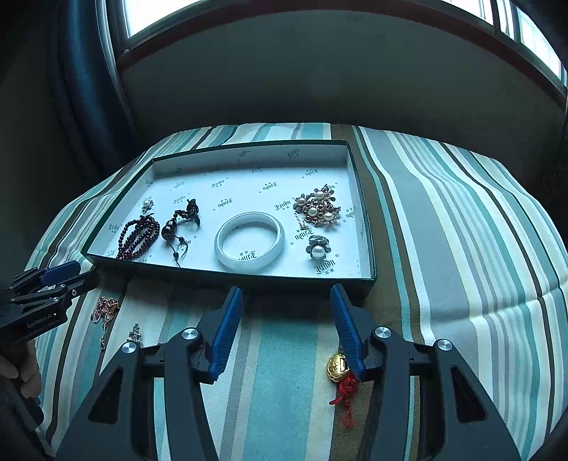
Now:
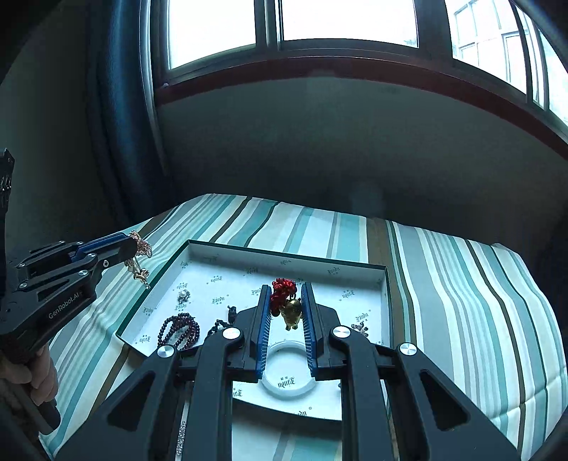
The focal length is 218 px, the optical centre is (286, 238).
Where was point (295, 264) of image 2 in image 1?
[254, 153]
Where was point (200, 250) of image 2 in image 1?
[164, 167]
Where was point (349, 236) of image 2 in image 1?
[312, 136]
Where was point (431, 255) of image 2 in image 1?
[402, 149]
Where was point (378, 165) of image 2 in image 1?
[342, 86]
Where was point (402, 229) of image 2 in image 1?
[370, 131]
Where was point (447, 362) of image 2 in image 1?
[439, 236]
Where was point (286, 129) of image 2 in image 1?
[246, 64]
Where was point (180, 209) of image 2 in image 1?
[149, 151]
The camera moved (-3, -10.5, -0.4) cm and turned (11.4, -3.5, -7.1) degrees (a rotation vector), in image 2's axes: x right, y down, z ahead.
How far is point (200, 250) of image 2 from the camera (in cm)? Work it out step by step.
In image 1: (164, 167)
Lens distortion: too large to triangulate
Depth ~ 36.5 cm
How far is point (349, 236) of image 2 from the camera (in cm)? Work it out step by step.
In image 1: (312, 136)
Lens distortion: too large to triangulate
Depth ~ 41.9 cm
